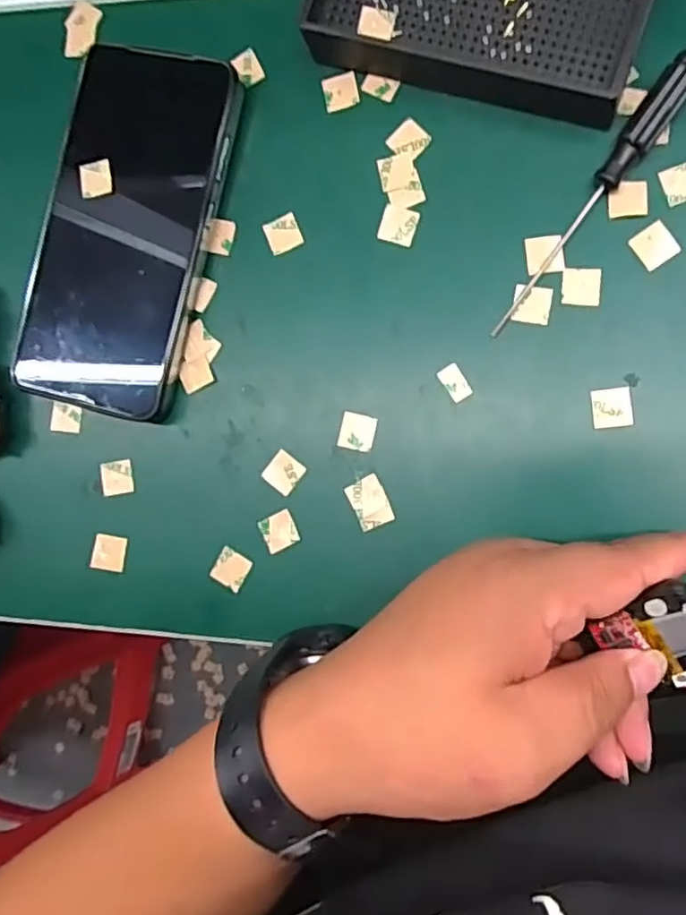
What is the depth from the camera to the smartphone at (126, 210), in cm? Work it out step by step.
Edge pixels: (172, 54), (82, 407)
Physical size parallel to the image plane ≈ 16.7 cm
Size in the image = √((172 − 82)² + (407 − 54)²) = 364 px
Focal length ≈ 640 px
Distance from the camera = focal length × physical size / size in the image = 640 × 16.7 / 364 = 29.4 cm
